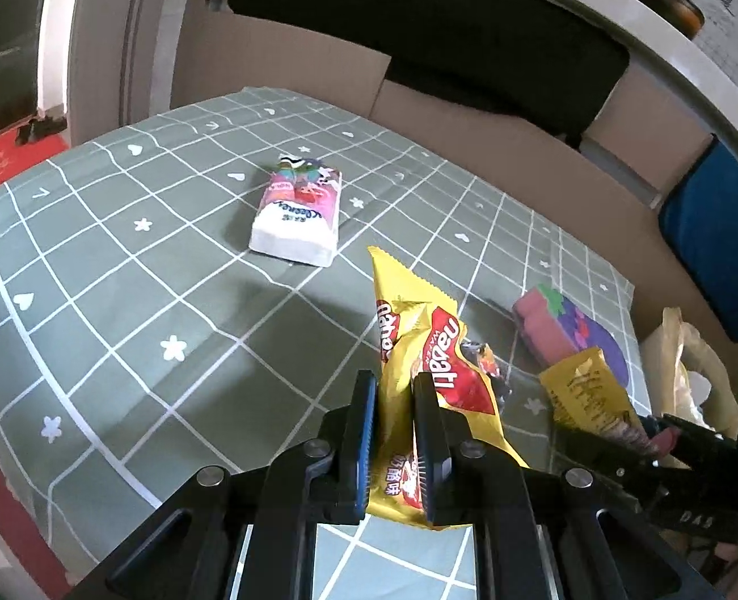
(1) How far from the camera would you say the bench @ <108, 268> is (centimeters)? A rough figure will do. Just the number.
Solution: 16
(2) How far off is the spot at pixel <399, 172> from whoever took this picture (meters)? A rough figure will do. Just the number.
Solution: 0.37
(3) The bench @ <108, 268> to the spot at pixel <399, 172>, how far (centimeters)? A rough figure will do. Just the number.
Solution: 31
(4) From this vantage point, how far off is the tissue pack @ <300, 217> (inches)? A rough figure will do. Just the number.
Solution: 8
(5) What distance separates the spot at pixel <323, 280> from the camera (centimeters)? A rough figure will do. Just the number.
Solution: 22
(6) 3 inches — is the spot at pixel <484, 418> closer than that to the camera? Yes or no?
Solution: No.
